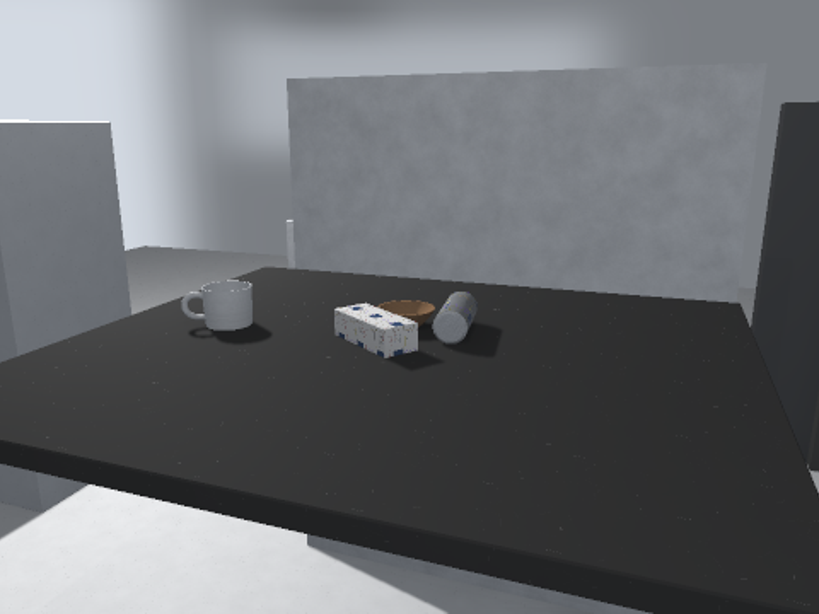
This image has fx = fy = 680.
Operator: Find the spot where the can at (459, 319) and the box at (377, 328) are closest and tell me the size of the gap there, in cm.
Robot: roughly 4.1 cm
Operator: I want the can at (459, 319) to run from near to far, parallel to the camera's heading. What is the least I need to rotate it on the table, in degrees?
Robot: roughly 12 degrees
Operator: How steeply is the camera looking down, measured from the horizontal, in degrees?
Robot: roughly 15 degrees
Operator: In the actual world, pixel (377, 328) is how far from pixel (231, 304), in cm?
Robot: roughly 27.5 cm
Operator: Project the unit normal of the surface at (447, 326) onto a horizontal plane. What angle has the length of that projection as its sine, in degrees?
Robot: roughly 90 degrees
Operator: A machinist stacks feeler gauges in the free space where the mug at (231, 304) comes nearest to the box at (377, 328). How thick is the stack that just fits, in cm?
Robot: roughly 15.6 cm
